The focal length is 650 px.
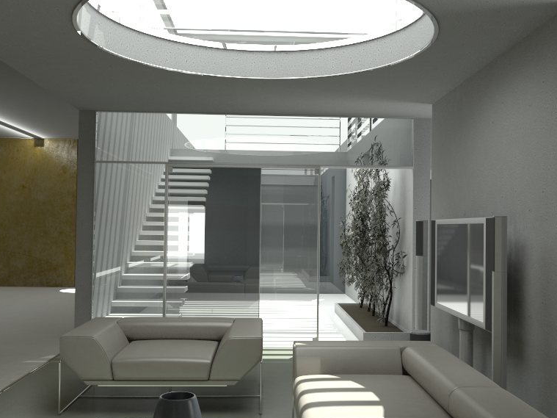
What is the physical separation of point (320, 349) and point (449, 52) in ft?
7.79

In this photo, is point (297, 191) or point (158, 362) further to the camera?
point (297, 191)

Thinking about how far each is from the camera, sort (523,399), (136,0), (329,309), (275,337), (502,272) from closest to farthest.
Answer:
1. (502,272)
2. (523,399)
3. (136,0)
4. (275,337)
5. (329,309)

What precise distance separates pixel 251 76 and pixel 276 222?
2.24m

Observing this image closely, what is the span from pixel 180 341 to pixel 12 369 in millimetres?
1945

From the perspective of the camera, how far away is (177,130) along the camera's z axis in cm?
759

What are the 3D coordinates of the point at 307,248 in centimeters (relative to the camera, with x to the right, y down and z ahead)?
(34, 46, 754)

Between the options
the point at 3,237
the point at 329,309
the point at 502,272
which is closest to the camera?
the point at 502,272

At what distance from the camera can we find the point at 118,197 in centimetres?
755

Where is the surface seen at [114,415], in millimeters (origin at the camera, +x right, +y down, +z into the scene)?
(-1195, 1500, 4761)

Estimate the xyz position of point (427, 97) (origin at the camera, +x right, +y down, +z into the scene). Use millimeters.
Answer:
(1490, -1115, 6476)

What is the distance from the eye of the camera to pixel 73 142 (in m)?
14.7

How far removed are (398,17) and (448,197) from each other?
1986 mm

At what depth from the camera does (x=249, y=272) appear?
752 centimetres

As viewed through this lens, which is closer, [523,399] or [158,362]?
[523,399]

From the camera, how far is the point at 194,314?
749 cm

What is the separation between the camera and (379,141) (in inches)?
301

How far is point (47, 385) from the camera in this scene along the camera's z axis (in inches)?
222

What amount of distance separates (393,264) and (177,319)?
12.9ft

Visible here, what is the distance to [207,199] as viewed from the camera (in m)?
7.53

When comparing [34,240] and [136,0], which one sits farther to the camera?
[34,240]

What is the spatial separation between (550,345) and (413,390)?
90 cm

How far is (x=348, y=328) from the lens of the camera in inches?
352
